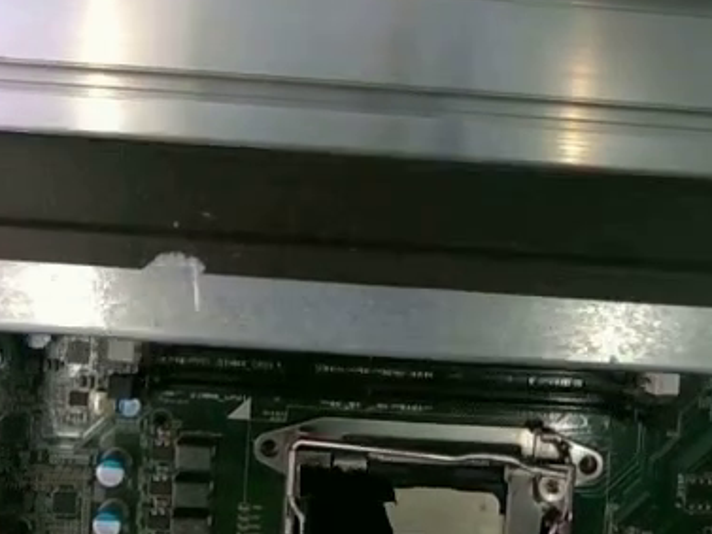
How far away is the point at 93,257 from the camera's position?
0.07 metres

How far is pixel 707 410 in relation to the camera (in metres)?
0.24

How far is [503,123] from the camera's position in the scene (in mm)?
252

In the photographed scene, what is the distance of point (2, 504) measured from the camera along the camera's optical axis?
0.719 ft

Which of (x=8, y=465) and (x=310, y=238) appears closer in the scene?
(x=310, y=238)

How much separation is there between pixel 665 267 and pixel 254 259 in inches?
1.56

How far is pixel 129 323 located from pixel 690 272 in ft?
0.18

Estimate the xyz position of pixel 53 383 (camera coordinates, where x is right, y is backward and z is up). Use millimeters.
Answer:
(-90, -218, -35)

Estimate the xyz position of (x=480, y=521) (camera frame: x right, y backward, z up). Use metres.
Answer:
(0.036, -0.225, -0.074)

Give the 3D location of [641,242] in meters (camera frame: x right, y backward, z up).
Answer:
(0.027, -0.073, 0.002)

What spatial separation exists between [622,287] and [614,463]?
18.0 centimetres

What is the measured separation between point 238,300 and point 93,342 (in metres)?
0.17

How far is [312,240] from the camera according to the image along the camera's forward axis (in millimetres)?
70

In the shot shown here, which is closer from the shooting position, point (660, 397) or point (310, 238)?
point (310, 238)

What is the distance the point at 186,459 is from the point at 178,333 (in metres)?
0.16

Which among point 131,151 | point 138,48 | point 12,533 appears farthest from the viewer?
point 138,48

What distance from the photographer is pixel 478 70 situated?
0.25 m

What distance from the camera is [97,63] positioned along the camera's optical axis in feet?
0.77

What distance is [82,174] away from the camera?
0.221 ft

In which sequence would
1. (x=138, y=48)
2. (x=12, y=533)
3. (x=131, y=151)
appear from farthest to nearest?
(x=138, y=48)
(x=12, y=533)
(x=131, y=151)

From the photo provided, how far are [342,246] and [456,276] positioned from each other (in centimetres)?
1.1

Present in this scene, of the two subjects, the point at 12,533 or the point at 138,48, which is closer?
the point at 12,533

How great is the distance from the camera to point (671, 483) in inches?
9.39
